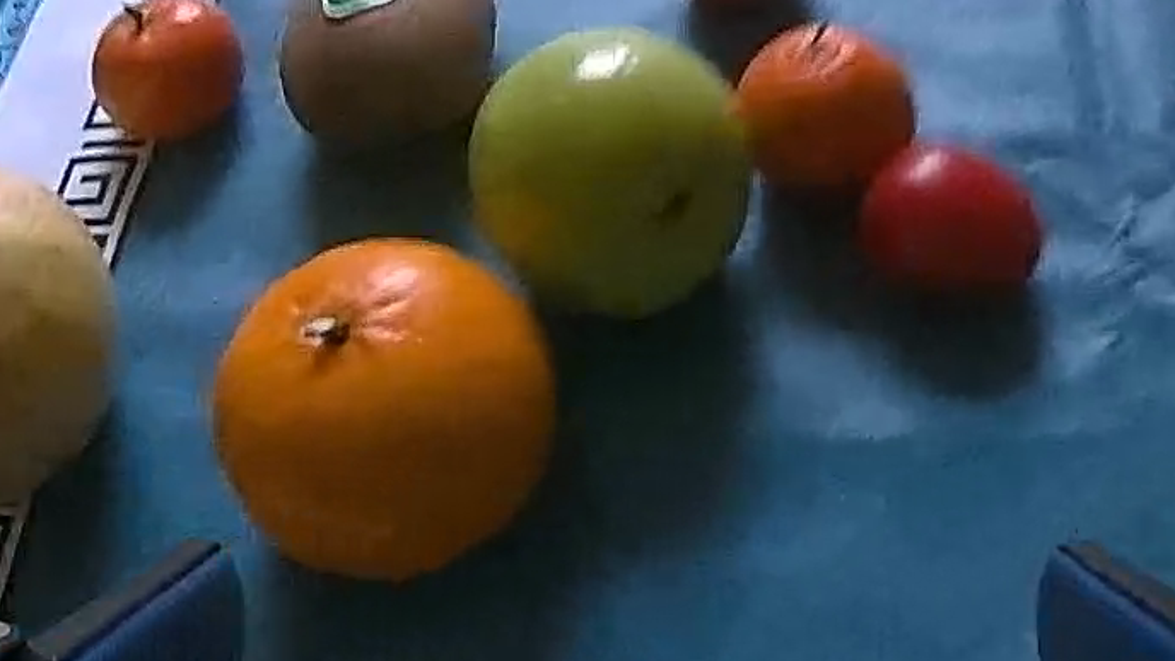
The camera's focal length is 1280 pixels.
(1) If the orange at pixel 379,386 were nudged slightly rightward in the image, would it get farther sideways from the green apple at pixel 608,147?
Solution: No
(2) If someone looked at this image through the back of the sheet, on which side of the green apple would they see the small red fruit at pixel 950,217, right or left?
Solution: Left
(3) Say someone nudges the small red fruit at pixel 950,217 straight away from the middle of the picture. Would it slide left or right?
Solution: Right
